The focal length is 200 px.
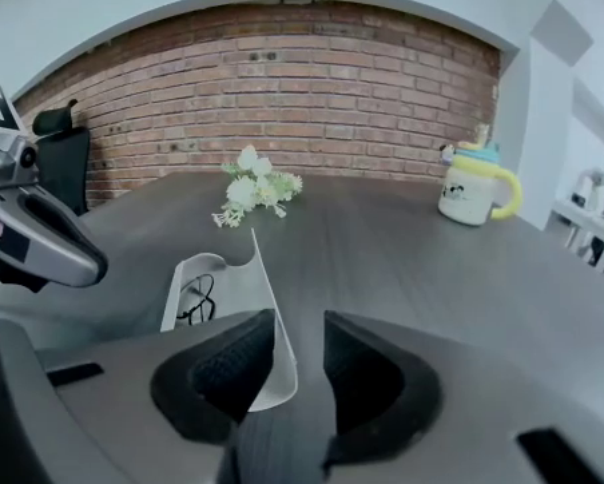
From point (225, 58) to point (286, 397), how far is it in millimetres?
972

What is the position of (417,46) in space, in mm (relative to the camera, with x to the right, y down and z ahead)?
(474, -755, 519)

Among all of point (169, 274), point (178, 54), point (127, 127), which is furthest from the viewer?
point (127, 127)

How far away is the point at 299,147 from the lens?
758 millimetres

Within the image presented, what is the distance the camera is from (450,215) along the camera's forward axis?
391 mm

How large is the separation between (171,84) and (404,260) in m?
1.031

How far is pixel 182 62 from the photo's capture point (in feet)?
1.833

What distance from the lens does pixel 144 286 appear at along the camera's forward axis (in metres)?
0.198

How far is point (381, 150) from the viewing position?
0.753m

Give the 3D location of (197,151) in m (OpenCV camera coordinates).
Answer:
(-0.460, -0.387, 0.763)

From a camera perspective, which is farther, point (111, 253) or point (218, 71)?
point (218, 71)

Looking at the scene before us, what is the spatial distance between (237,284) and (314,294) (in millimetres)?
84

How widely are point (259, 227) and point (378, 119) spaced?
2.278 ft

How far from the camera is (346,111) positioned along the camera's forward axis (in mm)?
680

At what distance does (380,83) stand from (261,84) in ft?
1.533

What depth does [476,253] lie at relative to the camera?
282 mm

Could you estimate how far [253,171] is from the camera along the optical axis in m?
0.382

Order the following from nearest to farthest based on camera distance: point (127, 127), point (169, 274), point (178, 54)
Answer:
point (169, 274) → point (178, 54) → point (127, 127)

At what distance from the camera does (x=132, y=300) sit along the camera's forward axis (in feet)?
0.588

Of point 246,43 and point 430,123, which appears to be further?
point 430,123

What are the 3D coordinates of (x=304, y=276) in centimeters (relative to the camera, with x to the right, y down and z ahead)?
(0.2, 4.0, 23.8)

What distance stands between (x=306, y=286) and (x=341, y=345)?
12.7cm

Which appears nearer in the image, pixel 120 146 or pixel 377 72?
pixel 377 72
